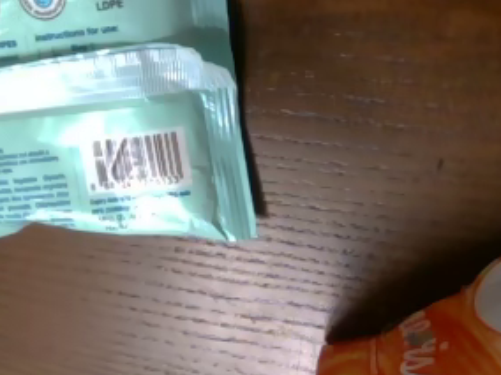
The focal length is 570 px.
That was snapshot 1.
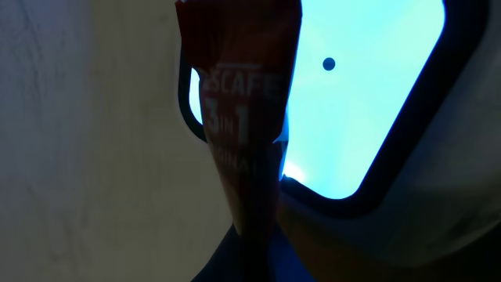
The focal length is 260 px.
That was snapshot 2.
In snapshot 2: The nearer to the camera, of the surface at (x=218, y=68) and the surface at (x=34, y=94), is the surface at (x=218, y=68).
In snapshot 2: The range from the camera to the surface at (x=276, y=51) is 6.2cm.
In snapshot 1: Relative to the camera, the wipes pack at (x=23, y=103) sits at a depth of 15.1cm.
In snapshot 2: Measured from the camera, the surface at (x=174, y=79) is 15.8cm away.
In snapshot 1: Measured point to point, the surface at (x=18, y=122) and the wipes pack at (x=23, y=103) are 0.6cm apart.
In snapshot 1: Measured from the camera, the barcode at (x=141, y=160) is 15.3cm away.
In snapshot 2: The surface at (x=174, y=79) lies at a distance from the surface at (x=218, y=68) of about 10.1cm.
